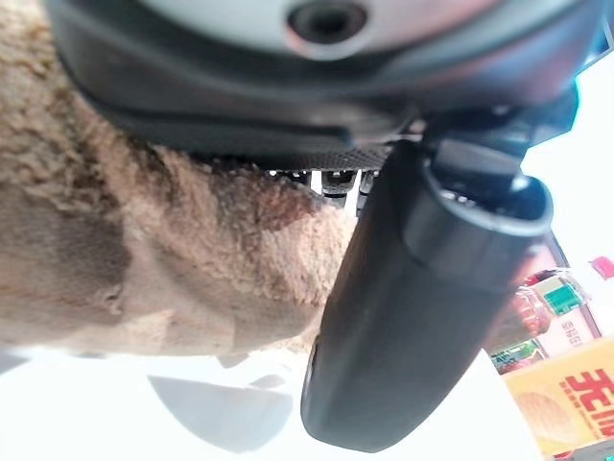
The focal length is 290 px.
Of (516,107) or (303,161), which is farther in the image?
(303,161)

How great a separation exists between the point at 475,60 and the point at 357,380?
0.070 meters

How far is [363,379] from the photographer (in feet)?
0.237

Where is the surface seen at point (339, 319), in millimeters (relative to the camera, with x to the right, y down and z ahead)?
(4, 19, 72)

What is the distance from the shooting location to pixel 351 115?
7.8 cm

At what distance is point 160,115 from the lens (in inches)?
2.21

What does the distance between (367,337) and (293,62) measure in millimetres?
56

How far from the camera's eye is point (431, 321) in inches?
2.38

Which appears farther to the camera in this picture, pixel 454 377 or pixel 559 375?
pixel 559 375

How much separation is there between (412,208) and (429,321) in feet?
0.080

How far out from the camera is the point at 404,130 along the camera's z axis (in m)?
0.059

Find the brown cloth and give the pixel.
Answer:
(145, 241)

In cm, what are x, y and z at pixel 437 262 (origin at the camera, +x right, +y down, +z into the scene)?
(2.1, 0.3, 5.3)

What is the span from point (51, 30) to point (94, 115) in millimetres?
51

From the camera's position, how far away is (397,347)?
65mm

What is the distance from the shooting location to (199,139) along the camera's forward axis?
6.4 cm

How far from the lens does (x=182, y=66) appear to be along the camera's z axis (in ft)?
0.147
